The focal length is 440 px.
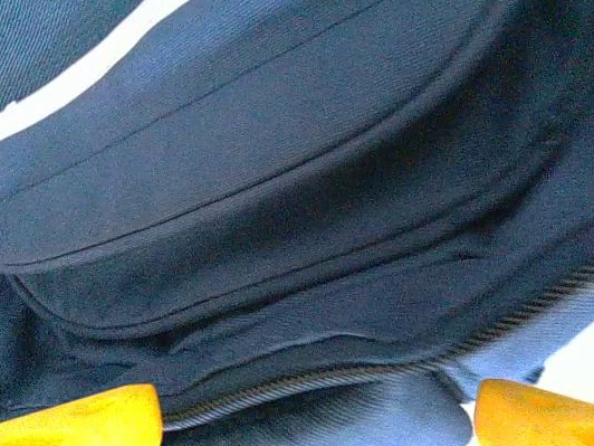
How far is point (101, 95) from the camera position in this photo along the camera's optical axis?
13.7 cm

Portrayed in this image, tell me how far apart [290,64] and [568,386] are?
0.130 m

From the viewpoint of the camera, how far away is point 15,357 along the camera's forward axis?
0.184 meters

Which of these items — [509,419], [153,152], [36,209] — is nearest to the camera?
[509,419]

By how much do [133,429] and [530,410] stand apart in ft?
0.238

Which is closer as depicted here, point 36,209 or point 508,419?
point 508,419

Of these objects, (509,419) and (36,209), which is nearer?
(509,419)

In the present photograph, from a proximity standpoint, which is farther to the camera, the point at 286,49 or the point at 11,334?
the point at 11,334

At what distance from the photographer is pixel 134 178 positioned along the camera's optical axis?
137mm

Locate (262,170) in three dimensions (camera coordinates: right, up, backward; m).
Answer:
(-0.009, 0.014, -0.114)

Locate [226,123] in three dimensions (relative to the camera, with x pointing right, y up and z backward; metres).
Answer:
(-0.019, 0.026, -0.118)

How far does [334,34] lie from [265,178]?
3.8 centimetres

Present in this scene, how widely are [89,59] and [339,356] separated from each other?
117mm

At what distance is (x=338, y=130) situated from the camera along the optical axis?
0.103 meters

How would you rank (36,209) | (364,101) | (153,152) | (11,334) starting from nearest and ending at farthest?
1. (364,101)
2. (153,152)
3. (36,209)
4. (11,334)

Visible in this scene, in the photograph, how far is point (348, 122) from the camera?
10.2 centimetres

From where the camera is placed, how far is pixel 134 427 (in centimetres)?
8.2

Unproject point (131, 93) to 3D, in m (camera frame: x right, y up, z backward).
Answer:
(-0.049, 0.038, -0.131)

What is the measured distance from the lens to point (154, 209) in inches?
5.28

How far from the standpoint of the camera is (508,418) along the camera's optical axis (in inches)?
3.00

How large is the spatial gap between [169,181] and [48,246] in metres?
0.063

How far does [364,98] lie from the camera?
0.327 feet
